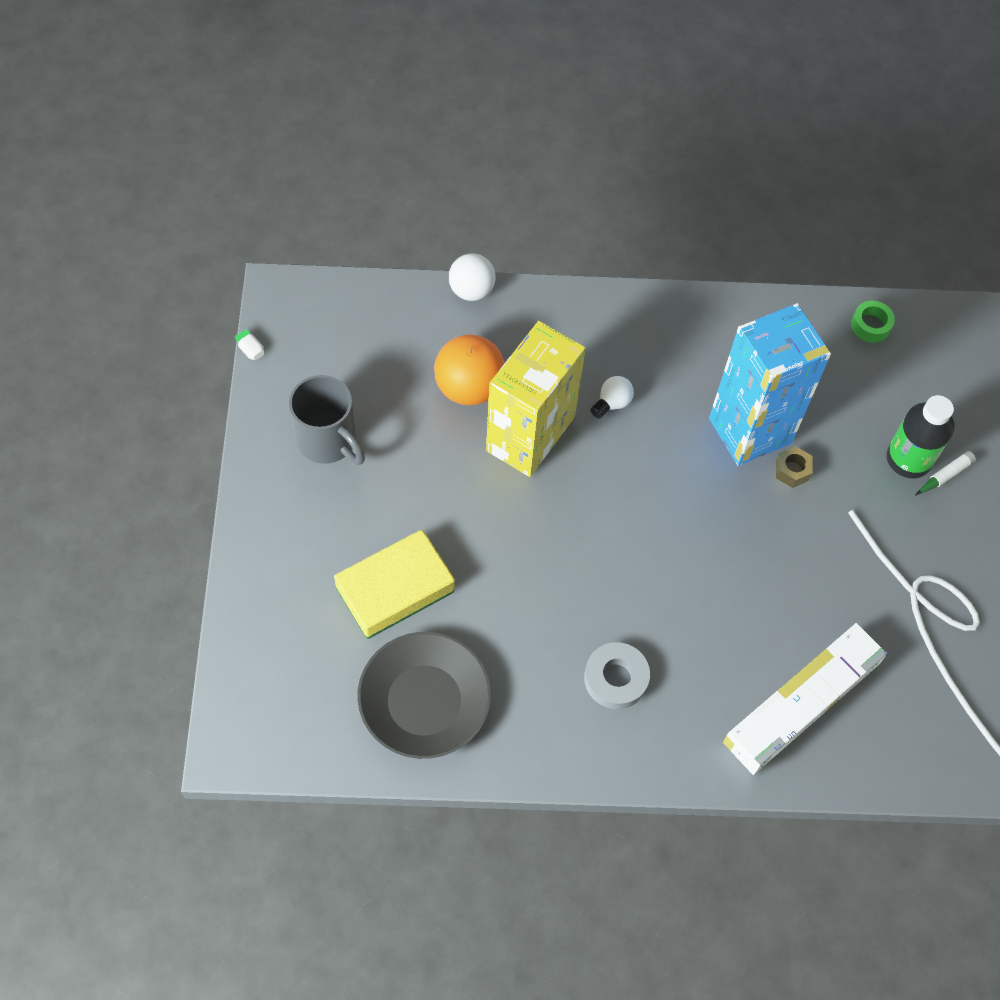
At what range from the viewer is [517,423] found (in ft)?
5.29

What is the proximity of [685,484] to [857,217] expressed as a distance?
1.56 m

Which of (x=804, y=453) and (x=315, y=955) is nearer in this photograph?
(x=804, y=453)

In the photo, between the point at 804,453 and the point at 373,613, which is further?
the point at 804,453

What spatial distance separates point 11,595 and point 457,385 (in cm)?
128.6

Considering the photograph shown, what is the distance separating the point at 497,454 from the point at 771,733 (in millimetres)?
444

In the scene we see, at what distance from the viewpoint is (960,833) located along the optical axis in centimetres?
249.0

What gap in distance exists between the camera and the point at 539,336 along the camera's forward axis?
5.259ft

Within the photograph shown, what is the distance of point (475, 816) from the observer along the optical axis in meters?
2.48

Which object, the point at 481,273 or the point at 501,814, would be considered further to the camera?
the point at 501,814

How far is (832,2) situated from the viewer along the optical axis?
130.97 inches

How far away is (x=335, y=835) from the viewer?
2.46m

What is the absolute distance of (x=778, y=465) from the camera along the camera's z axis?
66.91 inches

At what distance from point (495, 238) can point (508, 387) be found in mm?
1492

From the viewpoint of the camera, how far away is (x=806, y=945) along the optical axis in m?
2.40

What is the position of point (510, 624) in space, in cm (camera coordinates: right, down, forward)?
(1.2, 13.7, 161.8)

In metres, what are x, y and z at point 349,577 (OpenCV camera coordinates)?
(-0.163, 0.084, 1.600)
